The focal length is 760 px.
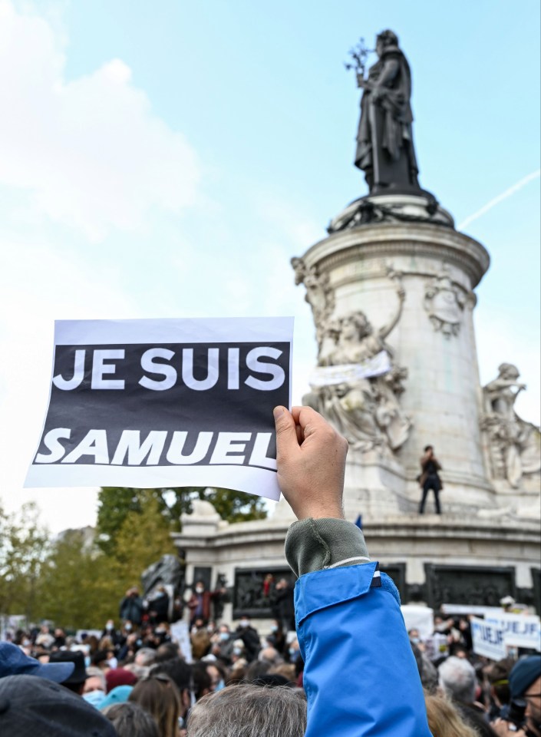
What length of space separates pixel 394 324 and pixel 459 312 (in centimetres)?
216

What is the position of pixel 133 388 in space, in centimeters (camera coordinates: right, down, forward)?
(-47, 7, 260)

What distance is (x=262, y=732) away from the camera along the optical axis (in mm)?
1572

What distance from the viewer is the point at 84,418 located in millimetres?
2547

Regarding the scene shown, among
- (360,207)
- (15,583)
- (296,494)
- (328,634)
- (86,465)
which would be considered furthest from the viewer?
(15,583)

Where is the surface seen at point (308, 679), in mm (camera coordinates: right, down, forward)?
(72, 594, 1449)

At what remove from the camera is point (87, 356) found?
8.63 ft

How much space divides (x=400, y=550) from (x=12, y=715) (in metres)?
13.4

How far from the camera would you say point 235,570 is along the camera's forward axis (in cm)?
1566

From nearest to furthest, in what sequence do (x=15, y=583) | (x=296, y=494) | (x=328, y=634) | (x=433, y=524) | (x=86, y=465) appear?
1. (x=328, y=634)
2. (x=296, y=494)
3. (x=86, y=465)
4. (x=433, y=524)
5. (x=15, y=583)

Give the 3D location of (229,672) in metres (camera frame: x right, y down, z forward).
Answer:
(-0.36, 2.67, 6.66)

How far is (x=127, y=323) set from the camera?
8.66 ft

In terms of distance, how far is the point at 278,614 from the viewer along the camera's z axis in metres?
13.5

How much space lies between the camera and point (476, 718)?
356 cm

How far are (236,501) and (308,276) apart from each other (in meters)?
26.7

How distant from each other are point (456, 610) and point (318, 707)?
43.1 ft

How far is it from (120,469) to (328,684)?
4.01 feet

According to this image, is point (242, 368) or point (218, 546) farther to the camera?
point (218, 546)

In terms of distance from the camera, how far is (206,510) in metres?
17.7

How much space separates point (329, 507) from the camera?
172cm

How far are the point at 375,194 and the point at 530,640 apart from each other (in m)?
16.0

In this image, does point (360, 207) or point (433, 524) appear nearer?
point (433, 524)

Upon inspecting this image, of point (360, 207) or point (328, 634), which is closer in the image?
point (328, 634)
